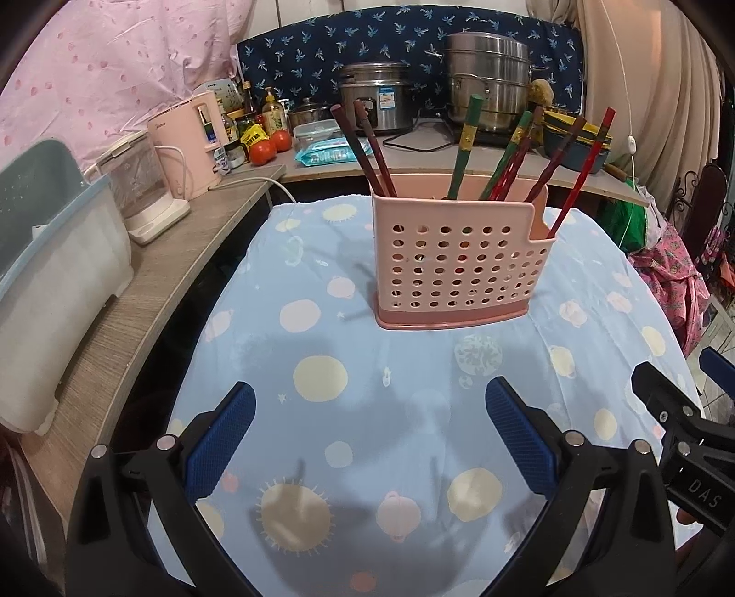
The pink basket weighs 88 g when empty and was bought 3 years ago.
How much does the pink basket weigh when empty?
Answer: 88 g
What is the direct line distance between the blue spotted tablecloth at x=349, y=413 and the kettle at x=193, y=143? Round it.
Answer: ~66 centimetres
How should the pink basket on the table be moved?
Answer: Grip it firmly by its sides and keep it upright so that nothing falls out.
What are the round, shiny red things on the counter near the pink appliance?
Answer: They look like tomatoes.
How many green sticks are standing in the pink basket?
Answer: Two
